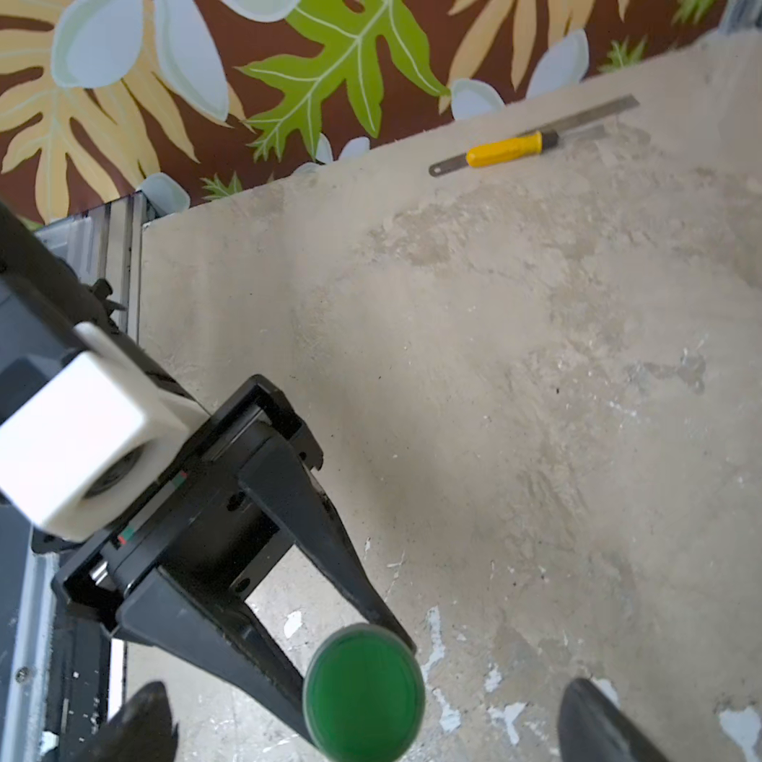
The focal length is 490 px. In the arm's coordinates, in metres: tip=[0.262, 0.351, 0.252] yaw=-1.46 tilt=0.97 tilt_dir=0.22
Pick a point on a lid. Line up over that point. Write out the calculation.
Lid: pixel (364, 708)
Going straight down, the gripper lands at: (387, 712)
Error right in the image ~ -0.006 m
Error up in the image ~ 0.001 m
Image right, in the arm's axes = (cos(yaw), sin(yaw)) = (cos(-1.46), sin(-1.46)) = (0.111, -0.994)
Image up, in the arm's axes = (-sin(yaw), cos(yaw)) = (0.994, 0.111)
Move = error right * image right + error up * image up = -0.006 * (0.111, -0.994) + 0.001 * (0.994, 0.111) = (0.000, 0.006) m
Target = tip + move = (0.262, 0.351) + (0.000, 0.006) = (0.262, 0.357) m
Length of the move = sqrt(0.000**2 + 0.006**2) = 0.006 m
Lined up to begin with (within 0.02 m)? 0.006 < 0.02, so yes
